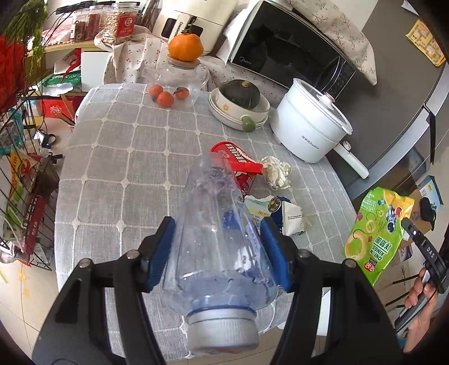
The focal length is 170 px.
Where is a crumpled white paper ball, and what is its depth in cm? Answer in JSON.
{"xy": [276, 171], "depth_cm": 33.7}
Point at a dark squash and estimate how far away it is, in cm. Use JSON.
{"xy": [240, 103], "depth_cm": 39.6}
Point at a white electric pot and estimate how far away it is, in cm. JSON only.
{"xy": [311, 126], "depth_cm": 38.6}
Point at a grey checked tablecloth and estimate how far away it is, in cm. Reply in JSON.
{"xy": [118, 168], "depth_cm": 24.9}
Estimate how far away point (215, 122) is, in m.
0.427
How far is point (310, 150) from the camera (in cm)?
43.2
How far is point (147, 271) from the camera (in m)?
0.067
